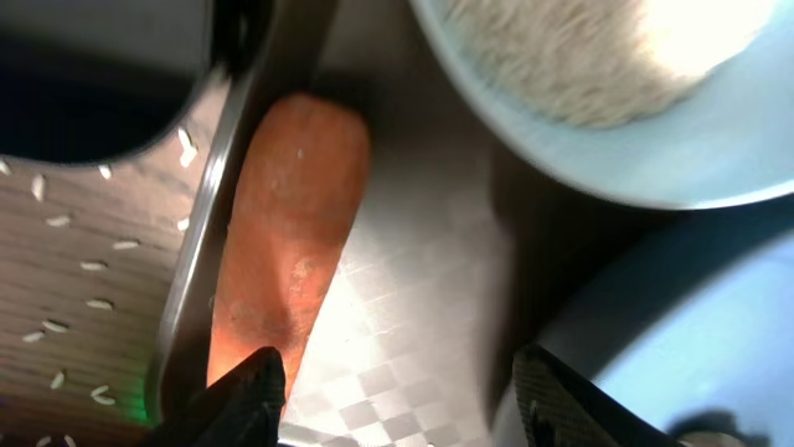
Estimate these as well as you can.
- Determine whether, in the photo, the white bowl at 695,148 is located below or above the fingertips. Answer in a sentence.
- The white bowl at 695,148 appears above the fingertips in the photo.
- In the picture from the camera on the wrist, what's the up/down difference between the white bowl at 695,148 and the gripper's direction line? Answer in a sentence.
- Jog 4.8 centimetres up.
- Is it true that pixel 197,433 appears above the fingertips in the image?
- No.
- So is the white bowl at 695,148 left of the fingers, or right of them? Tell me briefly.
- My answer: right.
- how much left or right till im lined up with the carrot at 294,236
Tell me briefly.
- From here, 2.3 centimetres left.
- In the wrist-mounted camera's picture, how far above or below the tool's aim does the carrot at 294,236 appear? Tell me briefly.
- Just 2.9 centimetres up.
